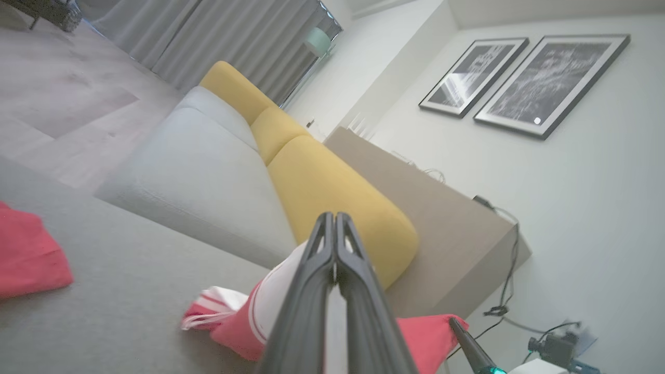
Seen from the camera, the spot at <128, 291> lies at a depth of 27.5cm.
The estimated depth of the spot at <441, 217> from the camera is 92.2cm.
The scene depth at the spot at <467, 149> is 131.5cm.
Given the spot at <204, 316> and the spot at <351, 103>, the farther one from the lens is the spot at <351, 103>.
The distance from the camera to the spot at <53, 293> is 22.1cm.
Between the spot at <128, 291> and the spot at <467, 149>, the distance is 142.9cm.
The spot at <183, 308> has a depth from the camera of 30.6cm.
